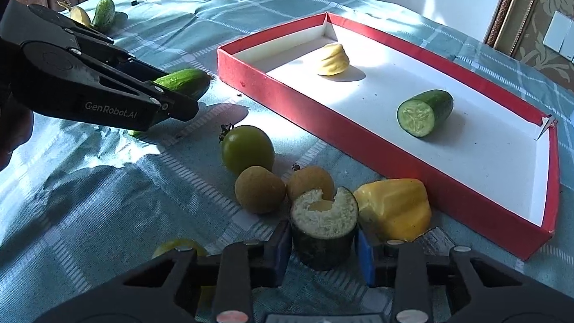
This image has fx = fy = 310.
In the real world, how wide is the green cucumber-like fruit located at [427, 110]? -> 3 cm
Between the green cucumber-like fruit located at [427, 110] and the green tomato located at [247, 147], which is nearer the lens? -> the green tomato
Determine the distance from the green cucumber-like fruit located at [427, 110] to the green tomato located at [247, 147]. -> 15 cm
